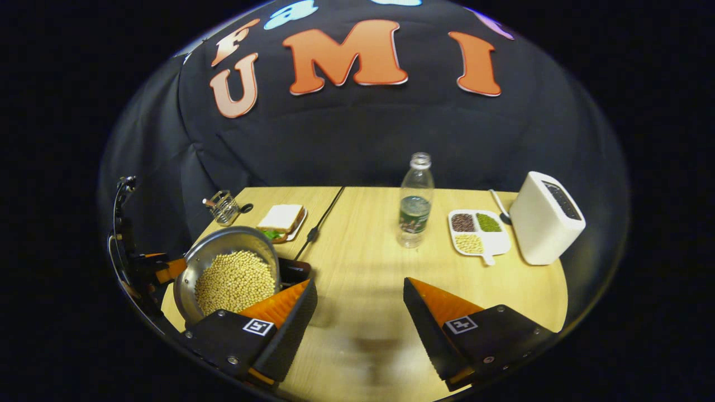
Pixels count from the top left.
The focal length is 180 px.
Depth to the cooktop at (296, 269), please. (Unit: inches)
13.0 inches
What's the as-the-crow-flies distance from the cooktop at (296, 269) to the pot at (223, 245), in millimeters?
186 millimeters
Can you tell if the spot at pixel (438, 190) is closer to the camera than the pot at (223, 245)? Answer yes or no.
no
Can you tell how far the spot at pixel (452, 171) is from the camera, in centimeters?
55.9 centimeters
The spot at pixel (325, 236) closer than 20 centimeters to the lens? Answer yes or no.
no
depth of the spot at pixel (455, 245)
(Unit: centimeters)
35.9 centimeters
